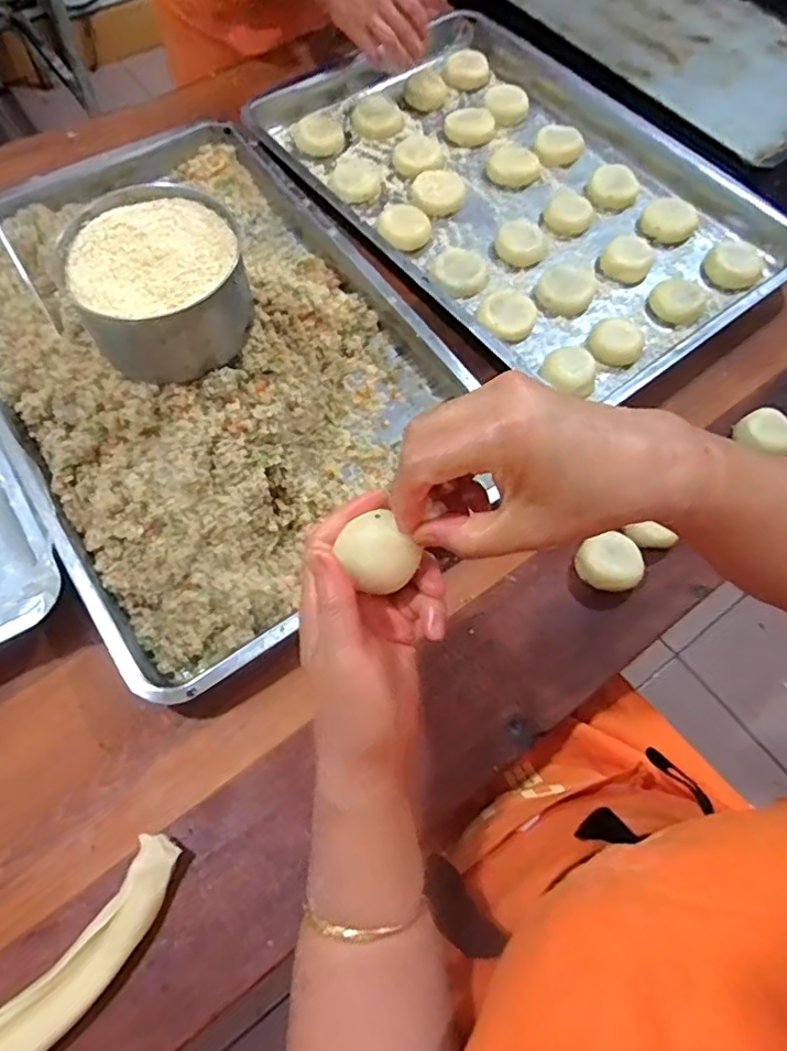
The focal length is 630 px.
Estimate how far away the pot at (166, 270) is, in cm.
50.4
